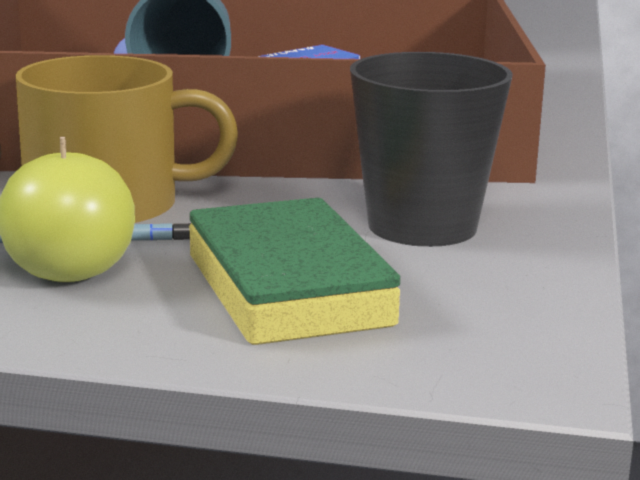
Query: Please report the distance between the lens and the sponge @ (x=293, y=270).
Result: 59.4 cm.
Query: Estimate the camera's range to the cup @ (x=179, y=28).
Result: 92.7 cm.
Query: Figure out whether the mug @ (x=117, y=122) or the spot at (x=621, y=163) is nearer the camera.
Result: The mug @ (x=117, y=122).
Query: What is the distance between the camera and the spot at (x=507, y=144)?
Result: 79.0 cm.
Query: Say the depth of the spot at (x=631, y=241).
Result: 212.9 cm.
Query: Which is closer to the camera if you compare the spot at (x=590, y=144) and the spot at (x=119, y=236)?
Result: The spot at (x=119, y=236).
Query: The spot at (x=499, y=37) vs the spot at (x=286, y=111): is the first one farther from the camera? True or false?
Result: True.
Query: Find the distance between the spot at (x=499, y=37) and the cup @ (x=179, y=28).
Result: 23.3 cm.
